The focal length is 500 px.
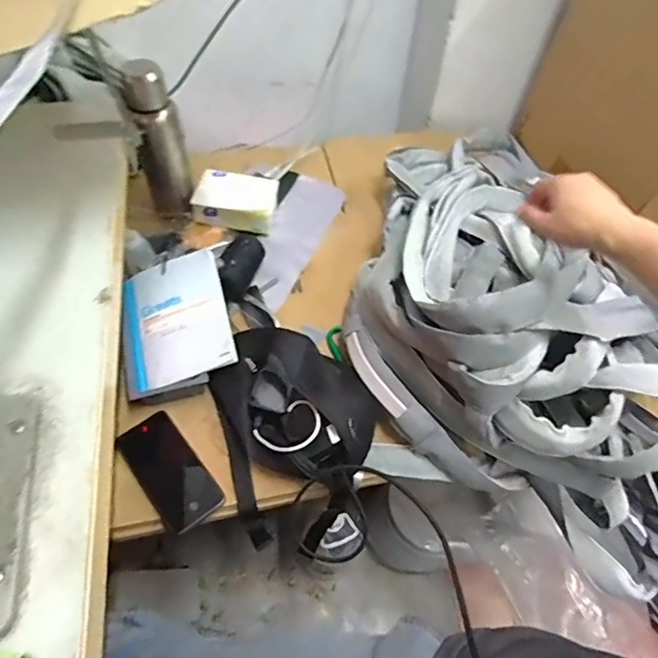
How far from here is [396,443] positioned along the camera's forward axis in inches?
27.17

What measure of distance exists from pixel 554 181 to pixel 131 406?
601 millimetres

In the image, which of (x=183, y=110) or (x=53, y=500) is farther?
(x=183, y=110)

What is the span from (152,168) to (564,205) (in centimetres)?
62.6

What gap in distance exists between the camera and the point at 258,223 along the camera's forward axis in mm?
879

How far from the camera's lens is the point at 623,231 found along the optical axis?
468mm

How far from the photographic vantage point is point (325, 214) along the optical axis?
94.6cm

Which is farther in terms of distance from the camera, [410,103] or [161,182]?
[410,103]

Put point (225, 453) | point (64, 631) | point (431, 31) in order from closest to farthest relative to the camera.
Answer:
point (64, 631)
point (225, 453)
point (431, 31)

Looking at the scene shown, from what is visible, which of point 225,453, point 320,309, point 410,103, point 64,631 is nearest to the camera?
point 64,631

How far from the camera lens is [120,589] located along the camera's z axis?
35.36 inches

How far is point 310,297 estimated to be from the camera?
0.84 metres

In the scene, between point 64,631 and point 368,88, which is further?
point 368,88

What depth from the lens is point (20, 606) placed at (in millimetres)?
357

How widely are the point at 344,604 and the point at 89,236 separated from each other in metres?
0.86

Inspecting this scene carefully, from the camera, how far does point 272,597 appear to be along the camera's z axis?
1054mm

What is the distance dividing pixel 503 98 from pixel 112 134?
2.530 ft

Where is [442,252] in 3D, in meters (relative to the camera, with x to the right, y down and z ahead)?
(0.161, -0.109, 0.714)

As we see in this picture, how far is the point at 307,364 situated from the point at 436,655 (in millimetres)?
356

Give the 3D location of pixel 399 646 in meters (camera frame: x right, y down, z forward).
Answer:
(0.061, 0.273, 0.432)

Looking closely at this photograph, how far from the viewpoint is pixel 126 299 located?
0.75 metres

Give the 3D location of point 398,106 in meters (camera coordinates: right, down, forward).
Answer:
(0.161, -0.514, 1.161)

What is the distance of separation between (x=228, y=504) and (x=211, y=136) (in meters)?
0.92
